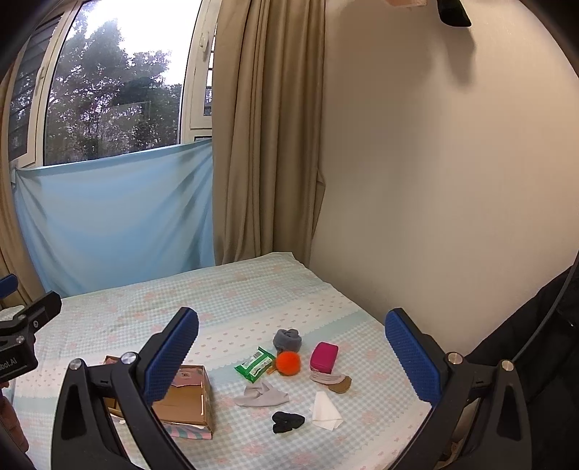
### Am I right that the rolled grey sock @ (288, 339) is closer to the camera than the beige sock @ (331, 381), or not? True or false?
false

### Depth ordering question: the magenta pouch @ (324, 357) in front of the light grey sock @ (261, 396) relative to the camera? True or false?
false

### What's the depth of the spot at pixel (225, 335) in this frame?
Looks like 68.1 cm.

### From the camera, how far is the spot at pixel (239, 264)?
Depth: 105.4 cm.

